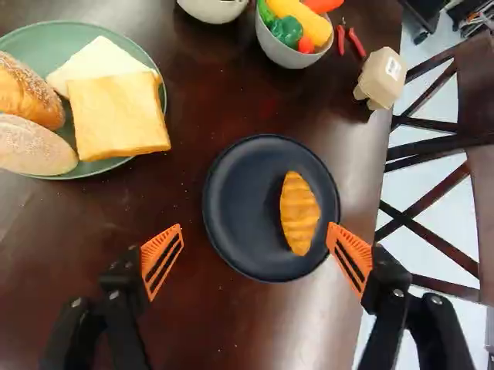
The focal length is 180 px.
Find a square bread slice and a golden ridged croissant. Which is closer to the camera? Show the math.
Square bread slice: at (116, 116), depth ≈ 24.7 cm
Golden ridged croissant: at (299, 213), depth ≈ 30.1 cm
Compare the depths: 24.7 < 30.1
Closer to the camera: square bread slice
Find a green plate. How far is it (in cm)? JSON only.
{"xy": [137, 48], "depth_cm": 29.5}
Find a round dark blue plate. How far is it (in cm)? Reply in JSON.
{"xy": [240, 209], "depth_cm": 31.0}
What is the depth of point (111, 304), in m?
0.098
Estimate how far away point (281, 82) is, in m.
0.396
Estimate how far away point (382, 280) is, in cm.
10.9
